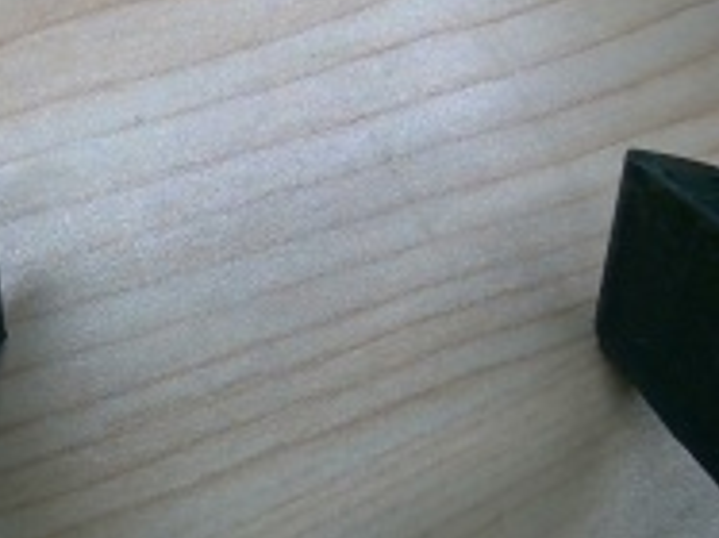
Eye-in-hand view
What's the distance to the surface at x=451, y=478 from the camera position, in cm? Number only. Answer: 9.8
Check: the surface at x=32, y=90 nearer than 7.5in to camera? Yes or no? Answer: Yes.
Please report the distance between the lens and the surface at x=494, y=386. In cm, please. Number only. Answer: 10.3
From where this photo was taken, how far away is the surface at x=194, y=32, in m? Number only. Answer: 0.116
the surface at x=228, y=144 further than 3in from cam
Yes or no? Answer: Yes.
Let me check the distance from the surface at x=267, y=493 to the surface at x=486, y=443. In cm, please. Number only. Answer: 2.6
